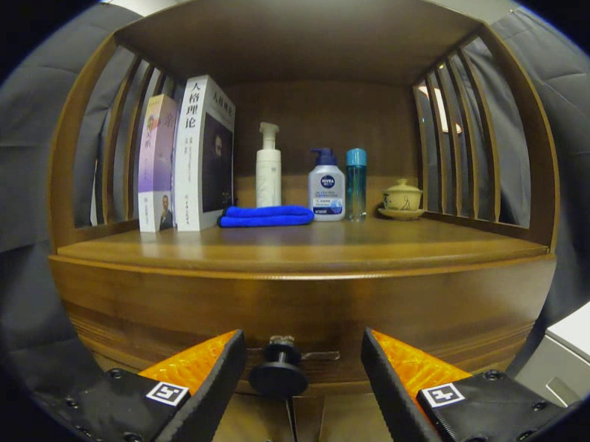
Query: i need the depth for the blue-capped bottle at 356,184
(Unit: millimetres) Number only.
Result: 410
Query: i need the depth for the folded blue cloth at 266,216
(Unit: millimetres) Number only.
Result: 348
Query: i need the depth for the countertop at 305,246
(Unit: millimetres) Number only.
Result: 212
